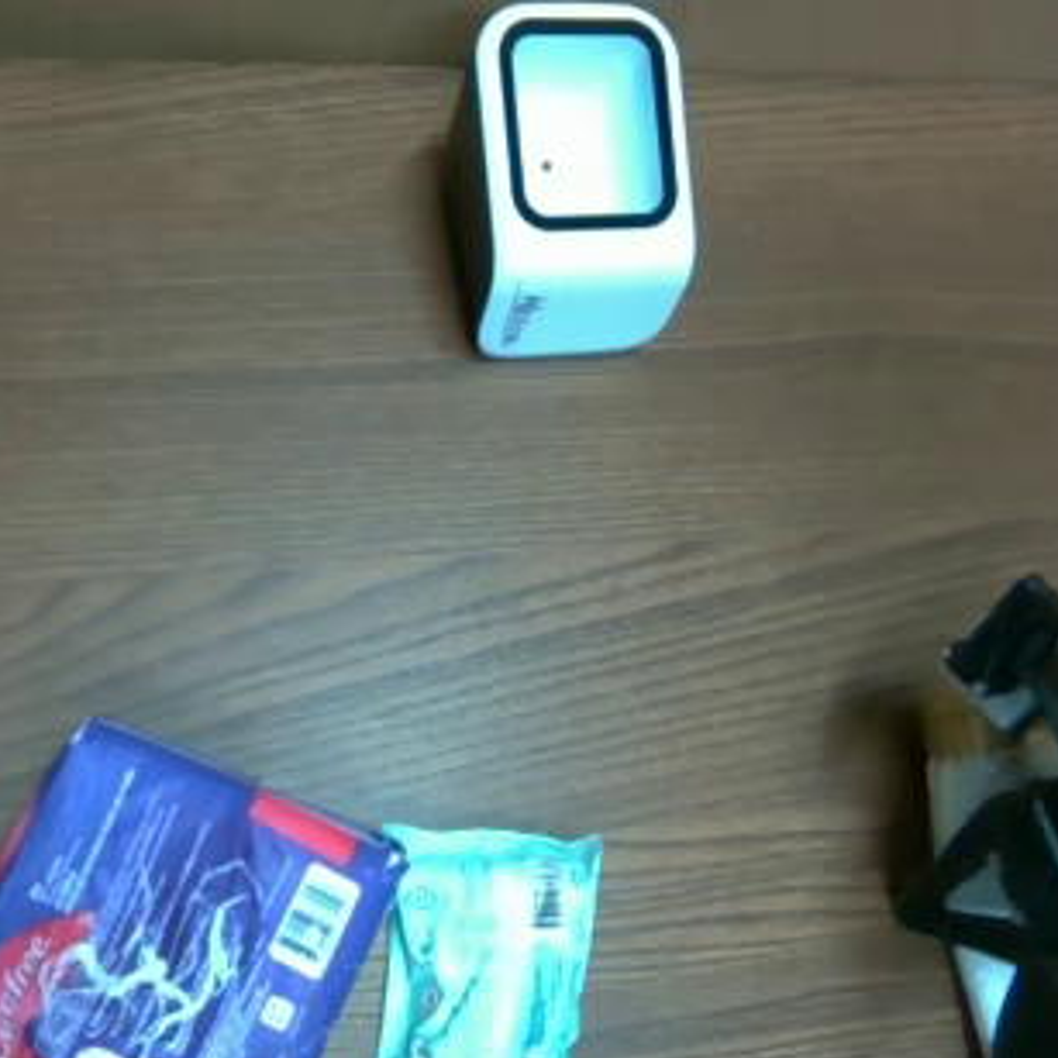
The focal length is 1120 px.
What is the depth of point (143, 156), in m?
0.50
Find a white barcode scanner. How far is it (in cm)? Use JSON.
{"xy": [570, 125], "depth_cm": 44.9}
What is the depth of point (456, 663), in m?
0.46
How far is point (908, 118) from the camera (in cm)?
59.1
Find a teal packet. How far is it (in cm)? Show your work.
Location: (494, 914)
Endpoints: (385, 1014), (578, 1016)
Apparent span = √((578 - 385)² + (1016 - 1014)²) = 193 px
True span ≈ 6.8 cm
Depth = focal length × true span / apparent span = 1120 × 6.8 / 193 = 39.5 cm
